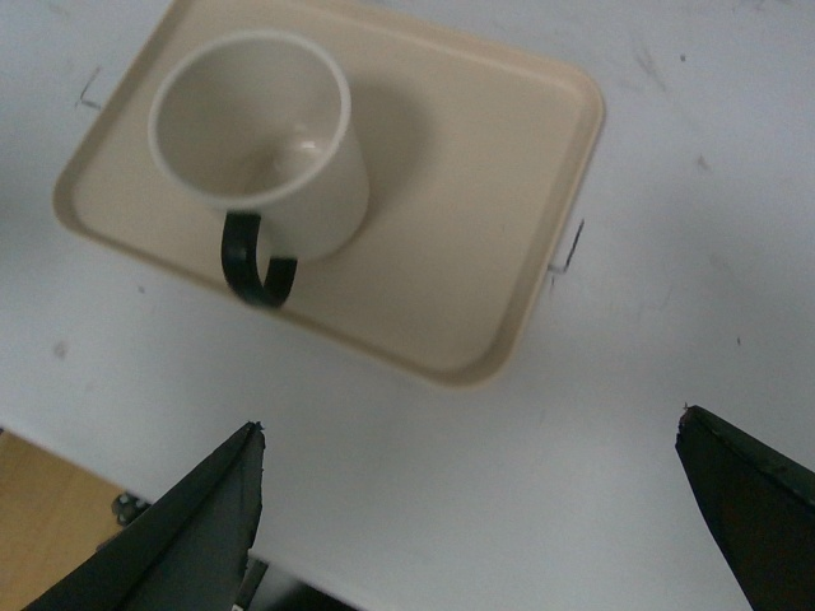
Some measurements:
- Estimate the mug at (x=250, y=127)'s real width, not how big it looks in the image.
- 8.0cm.
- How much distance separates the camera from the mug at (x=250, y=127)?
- 30.1cm.
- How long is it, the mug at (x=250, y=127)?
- 12.1cm.
